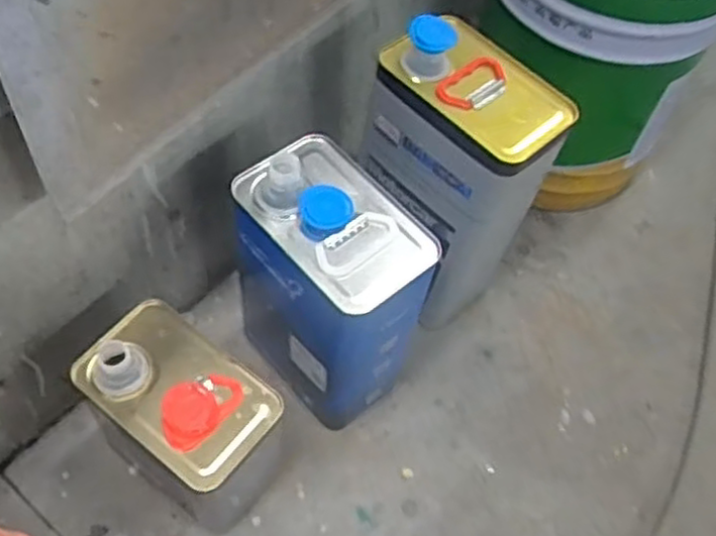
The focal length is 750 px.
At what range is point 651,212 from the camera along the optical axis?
3.288 feet

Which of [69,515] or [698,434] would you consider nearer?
[69,515]

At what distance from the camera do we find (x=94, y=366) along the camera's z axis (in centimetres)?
64.4

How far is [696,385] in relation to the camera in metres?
0.879

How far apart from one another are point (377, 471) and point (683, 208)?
55.0 cm

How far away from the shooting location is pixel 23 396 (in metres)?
0.718

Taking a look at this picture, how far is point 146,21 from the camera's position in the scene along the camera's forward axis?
496 millimetres

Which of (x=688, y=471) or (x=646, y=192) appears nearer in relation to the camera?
(x=688, y=471)

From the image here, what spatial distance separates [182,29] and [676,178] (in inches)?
29.86

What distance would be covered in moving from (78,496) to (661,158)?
2.795ft

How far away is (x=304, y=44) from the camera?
0.752 metres

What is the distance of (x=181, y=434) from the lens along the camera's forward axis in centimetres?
62.1

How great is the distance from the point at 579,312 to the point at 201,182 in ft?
1.598

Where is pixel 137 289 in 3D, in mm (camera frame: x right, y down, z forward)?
(-226, 22, 767)

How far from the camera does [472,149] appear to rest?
650mm

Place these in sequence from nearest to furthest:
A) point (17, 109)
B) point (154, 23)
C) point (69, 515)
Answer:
point (17, 109), point (154, 23), point (69, 515)

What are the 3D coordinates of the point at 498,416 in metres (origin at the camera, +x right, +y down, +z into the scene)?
(0.154, 0.163, 0.831)

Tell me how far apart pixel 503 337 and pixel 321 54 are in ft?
1.260

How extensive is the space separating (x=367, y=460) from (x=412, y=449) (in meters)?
0.050

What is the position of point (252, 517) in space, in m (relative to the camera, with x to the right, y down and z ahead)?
(-0.105, 0.250, 0.754)

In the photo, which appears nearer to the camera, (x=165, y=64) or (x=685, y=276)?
(x=165, y=64)

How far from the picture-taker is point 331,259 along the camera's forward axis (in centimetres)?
60.8

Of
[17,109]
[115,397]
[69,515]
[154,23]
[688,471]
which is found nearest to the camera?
[17,109]
